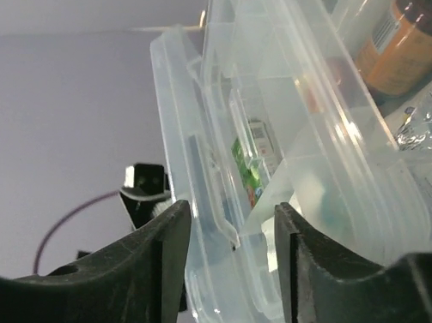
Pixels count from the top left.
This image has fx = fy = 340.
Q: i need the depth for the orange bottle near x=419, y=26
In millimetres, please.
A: 180 mm
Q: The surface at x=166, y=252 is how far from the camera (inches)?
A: 4.1 in
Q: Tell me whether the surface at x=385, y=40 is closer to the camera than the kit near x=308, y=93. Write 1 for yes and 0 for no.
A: 0
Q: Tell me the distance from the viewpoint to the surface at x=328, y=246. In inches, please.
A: 3.5 in
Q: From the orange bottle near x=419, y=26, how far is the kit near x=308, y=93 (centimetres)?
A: 10.8 cm
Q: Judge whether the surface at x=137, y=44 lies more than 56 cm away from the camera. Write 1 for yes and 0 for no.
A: 1
